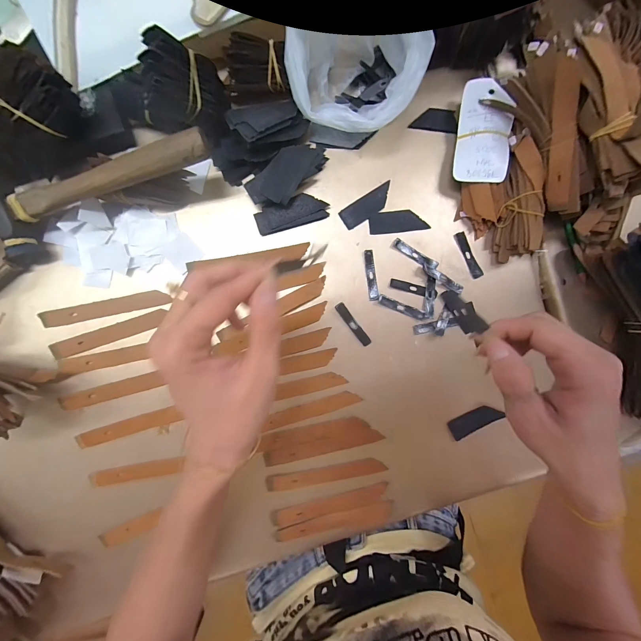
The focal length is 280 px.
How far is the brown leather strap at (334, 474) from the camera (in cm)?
30.4
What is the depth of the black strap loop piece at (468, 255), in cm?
31.0
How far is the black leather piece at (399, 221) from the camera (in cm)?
30.7
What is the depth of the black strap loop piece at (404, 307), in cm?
30.5
